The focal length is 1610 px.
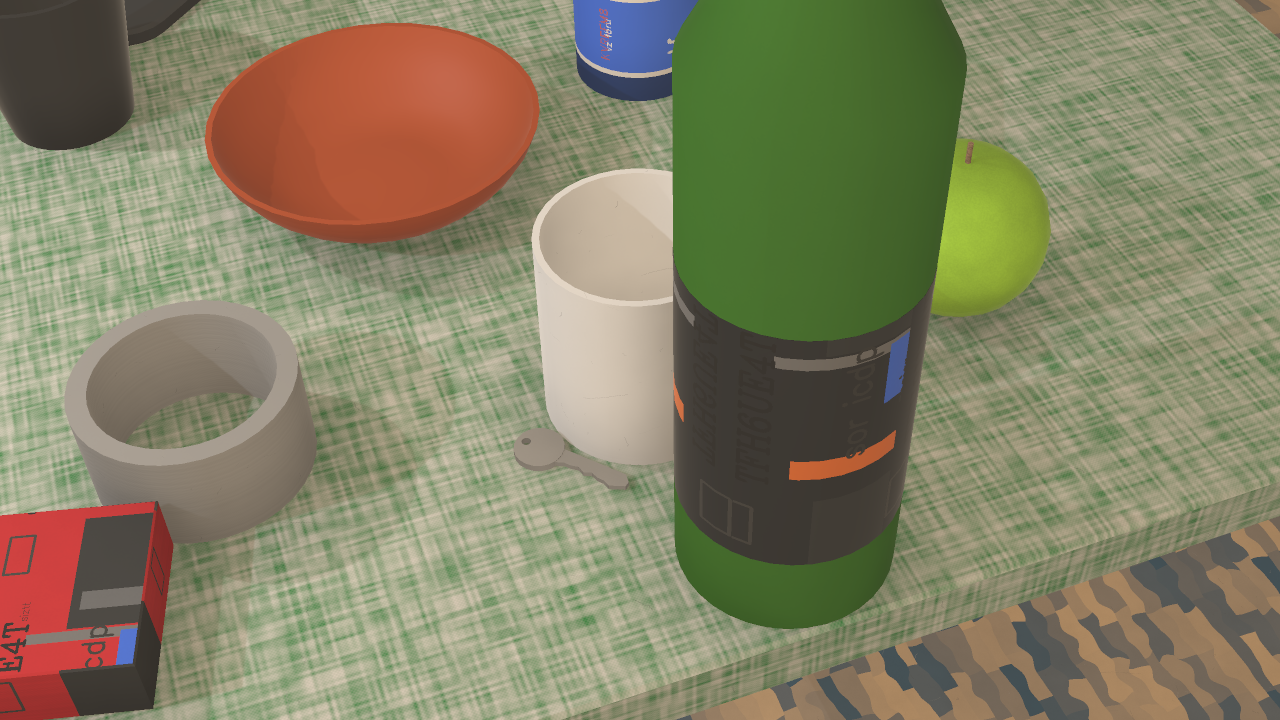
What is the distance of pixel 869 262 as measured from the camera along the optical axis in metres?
0.488

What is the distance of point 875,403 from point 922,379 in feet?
0.585

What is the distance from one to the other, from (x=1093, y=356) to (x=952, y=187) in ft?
0.340

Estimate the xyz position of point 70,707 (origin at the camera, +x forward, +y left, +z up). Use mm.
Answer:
(591, 209, -127)

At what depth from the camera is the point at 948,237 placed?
686 millimetres

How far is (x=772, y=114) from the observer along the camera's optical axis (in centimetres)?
45.3

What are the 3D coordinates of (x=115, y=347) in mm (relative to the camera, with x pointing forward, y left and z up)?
(667, 217, 5)

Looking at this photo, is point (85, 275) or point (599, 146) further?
point (599, 146)

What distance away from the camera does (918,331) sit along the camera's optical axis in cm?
53.2

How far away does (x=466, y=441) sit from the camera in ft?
2.261

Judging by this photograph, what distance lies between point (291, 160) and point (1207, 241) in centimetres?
45.2

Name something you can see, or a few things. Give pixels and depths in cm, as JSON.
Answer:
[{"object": "key", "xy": [555, 453], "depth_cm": 67.9}, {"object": "bowl", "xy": [373, 131], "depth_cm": 83.6}]

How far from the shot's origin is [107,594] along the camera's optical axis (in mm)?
599

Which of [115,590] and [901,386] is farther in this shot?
[115,590]

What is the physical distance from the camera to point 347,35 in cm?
83.7

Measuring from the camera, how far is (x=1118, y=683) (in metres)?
1.312

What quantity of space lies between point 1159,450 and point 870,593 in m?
0.150
